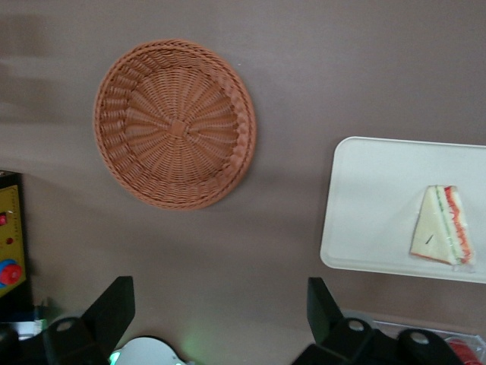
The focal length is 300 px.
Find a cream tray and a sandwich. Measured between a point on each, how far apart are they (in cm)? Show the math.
Cream tray: pixel (371, 198), depth ~ 56.1 cm
Sandwich: pixel (445, 225), depth ~ 56.0 cm
Difference across the image ~ 15.1 cm
Depth difference = 56.1 - 56.0 = 0.1 cm
Distance = sqrt(difference across the image**2 + depth difference**2) = sqrt(15.1**2 + 0.1**2) = 15.1 cm
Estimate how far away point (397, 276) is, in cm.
59.8
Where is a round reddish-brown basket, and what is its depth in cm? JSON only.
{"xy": [174, 125], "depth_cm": 55.0}
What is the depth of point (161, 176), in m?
0.577
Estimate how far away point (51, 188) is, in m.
0.625
